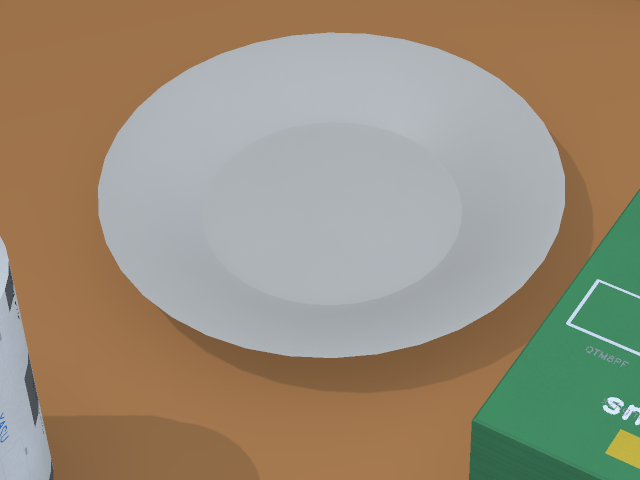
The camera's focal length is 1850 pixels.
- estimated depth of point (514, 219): 680 millimetres
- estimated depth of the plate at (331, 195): 704 millimetres
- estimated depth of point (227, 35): 779 millimetres
